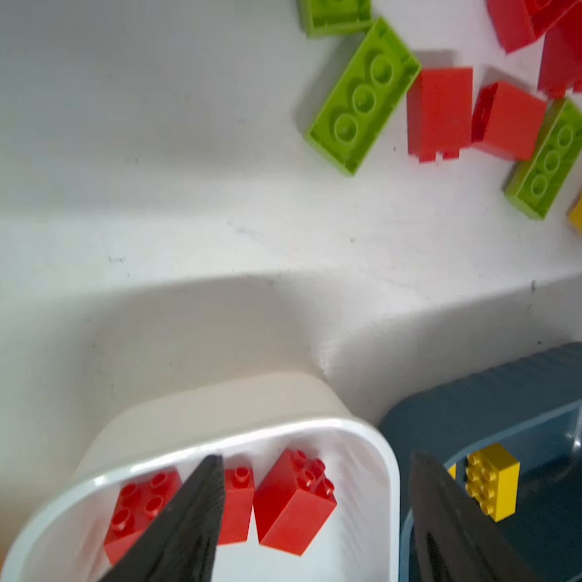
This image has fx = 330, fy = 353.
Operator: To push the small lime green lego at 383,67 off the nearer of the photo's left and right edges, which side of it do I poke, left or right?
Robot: left
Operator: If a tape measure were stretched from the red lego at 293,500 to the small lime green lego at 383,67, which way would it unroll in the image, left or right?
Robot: right
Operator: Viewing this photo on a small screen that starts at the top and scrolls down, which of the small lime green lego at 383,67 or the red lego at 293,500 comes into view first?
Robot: the small lime green lego
